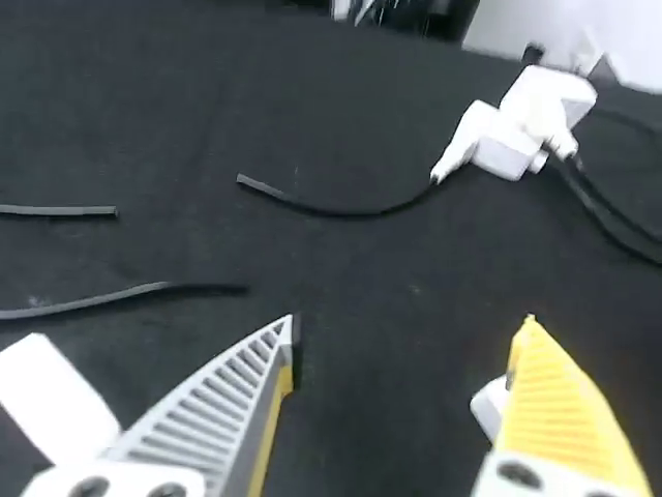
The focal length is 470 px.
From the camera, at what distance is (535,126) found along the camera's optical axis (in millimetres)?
278

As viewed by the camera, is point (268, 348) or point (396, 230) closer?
point (268, 348)

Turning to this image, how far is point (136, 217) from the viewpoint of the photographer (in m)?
0.22

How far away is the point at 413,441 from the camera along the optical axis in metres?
0.18

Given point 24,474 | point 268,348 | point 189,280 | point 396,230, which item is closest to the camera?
point 268,348

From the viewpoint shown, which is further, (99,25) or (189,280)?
(99,25)

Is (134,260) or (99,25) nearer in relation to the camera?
(134,260)

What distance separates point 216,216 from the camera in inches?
9.14

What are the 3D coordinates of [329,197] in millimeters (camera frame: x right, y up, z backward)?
(4, 26, -252)

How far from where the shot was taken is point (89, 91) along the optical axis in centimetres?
26.9

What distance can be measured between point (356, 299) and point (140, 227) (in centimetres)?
10.7

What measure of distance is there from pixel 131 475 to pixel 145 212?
0.564 feet

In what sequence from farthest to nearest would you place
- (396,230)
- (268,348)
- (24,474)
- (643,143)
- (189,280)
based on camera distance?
(643,143), (396,230), (189,280), (24,474), (268,348)

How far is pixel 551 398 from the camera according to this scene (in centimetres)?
9.3

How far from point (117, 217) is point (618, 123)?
1.112 feet

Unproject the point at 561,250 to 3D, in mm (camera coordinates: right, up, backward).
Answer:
(130, -2, -257)

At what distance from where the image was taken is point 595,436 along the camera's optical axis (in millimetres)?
82

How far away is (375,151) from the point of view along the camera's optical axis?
11.00 inches

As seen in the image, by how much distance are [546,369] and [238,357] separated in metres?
0.07

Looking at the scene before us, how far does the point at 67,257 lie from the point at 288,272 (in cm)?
9.7

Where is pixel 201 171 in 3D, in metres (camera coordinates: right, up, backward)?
(-0.064, 0.039, -0.248)

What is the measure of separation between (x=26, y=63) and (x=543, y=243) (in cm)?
31.2

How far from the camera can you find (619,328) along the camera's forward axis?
232 millimetres
